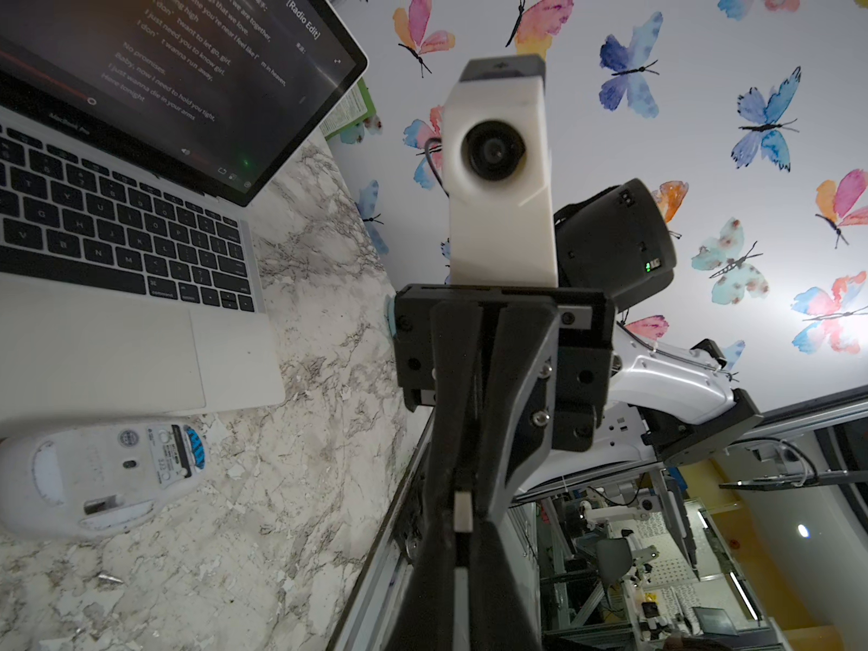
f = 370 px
Operator: sideways move needed to align with the wireless mouse receiver?
Robot: right: 0.1 centimetres
Operator: From the wrist camera's point of view, how high or low is the wireless mouse receiver relative to the gripper's aim?
Robot: up: 1.1 centimetres
